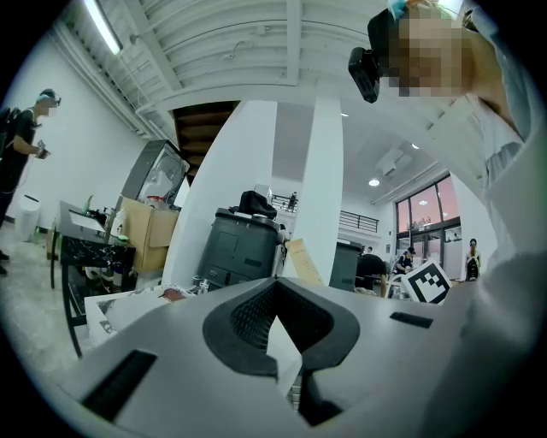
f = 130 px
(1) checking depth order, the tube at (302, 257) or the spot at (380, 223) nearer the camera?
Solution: The tube at (302, 257).
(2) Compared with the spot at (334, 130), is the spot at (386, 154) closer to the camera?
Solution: No.
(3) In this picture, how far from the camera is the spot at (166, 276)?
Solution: Approx. 0.79 m.
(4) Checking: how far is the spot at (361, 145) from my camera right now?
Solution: Approx. 4.11 m.
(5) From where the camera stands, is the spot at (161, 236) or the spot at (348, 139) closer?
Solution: The spot at (161, 236).
